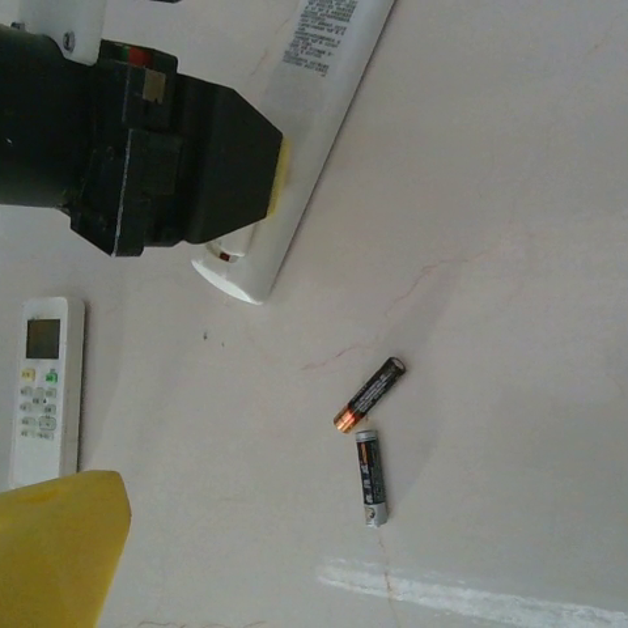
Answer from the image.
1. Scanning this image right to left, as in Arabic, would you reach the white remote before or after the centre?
After
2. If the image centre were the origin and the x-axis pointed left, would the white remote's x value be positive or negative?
Positive
